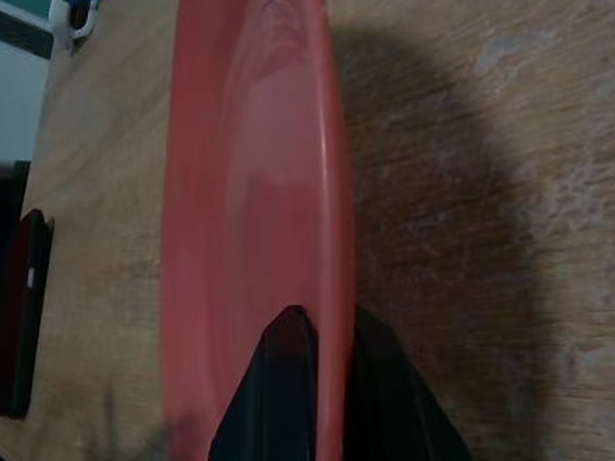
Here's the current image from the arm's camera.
please estimate depth for the surface at (395, 56)
(Unit: millimetres) No need to be exact. Leave out the unit.
183

Pick the nearer of the surface at (600, 213) and the surface at (339, 233).
surface at (339, 233)

Judging by depth only, is the surface at (204, 373) nearer to the viewer than the surface at (554, 244)?
no

What depth would a depth sensor at the camera report for the surface at (223, 425) in millimetres? No need to be exact. Leave out the unit.
75

How far are the surface at (204, 373) and the surface at (223, 425) from each other in millimetres? No need to be exact. Leave out the unit.
127

I'd like the distance from the camera to the surface at (275, 394). (Unit: millimetres) No need to be exact. Leave out the unit.
73

